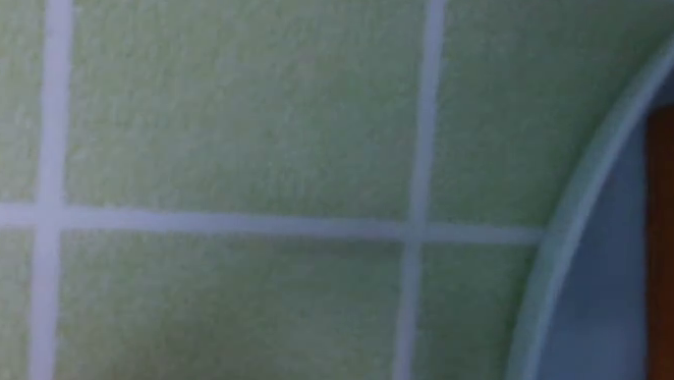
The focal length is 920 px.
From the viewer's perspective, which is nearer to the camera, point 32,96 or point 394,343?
point 32,96

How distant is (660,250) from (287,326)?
0.061m

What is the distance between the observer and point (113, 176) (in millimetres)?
122

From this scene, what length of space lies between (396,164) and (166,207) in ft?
0.108

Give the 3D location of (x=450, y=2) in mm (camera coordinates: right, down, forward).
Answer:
(17, -28, 137)

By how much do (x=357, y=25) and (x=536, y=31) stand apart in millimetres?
31

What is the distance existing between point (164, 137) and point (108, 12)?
0.65 inches

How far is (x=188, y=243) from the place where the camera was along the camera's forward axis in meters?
0.128

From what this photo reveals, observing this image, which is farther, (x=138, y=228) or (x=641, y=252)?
(x=641, y=252)

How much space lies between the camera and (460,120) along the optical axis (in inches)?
5.50

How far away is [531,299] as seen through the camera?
0.141 m

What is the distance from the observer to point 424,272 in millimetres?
140

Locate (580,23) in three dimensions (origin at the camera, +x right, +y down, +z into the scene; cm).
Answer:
(3.9, -2.7, 14.6)

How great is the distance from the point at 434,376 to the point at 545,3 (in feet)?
0.200

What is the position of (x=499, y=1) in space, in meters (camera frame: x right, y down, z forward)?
(0.025, -0.029, 0.140)

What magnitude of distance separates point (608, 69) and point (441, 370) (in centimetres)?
5.6

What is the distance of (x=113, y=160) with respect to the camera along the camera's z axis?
121 mm

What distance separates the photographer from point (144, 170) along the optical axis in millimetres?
123

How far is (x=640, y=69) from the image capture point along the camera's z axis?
0.150m

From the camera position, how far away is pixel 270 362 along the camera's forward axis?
134 mm

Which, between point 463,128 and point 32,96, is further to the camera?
point 463,128
